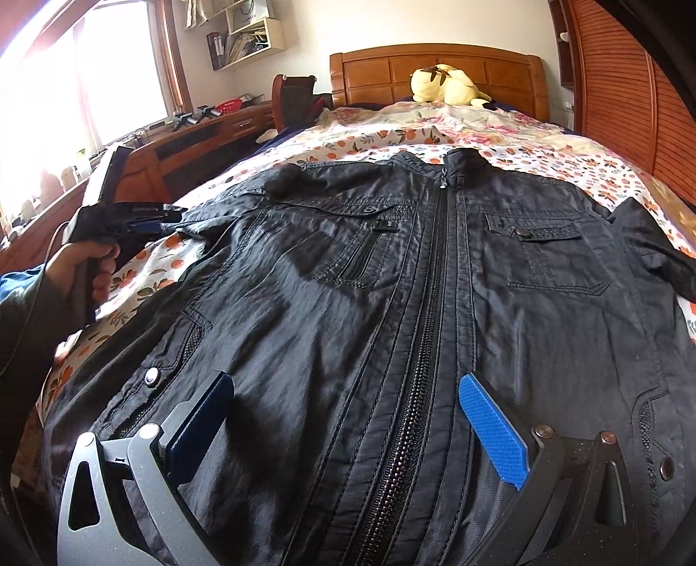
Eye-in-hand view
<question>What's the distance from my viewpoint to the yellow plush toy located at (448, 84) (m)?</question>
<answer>Around 1.036 m.</answer>
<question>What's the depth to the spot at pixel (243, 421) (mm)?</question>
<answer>Maybe 107 mm.</answer>
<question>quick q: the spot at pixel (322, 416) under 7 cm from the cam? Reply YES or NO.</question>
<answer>NO</answer>
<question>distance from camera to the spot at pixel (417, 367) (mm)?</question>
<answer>Depth: 124 mm.</answer>
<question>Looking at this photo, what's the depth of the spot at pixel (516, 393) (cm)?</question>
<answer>10.1 cm from the camera.</answer>
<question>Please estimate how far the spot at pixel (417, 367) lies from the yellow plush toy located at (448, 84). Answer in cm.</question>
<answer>About 155.9 cm apart.</answer>
